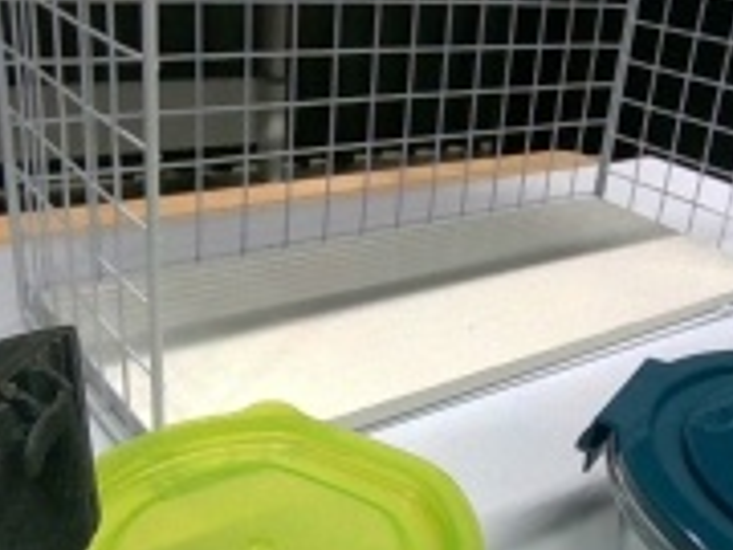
For this image, determine the depth of point (637, 380).
=> 11.1in
Is point (478, 213) nearer to the point the photo was taken from than point (547, 332)? Return a boolean.
=> False
Verify: point (242, 389) has smaller depth from the camera than point (726, 222). Return a boolean.
=> True
Give me the range from the camera to point (665, 230).
=> 22.8in
how far away is point (173, 511) from the camera in this shot
=> 8.8in
Length of the straight line joining point (242, 389) and point (173, 511)?
=> 5.4in
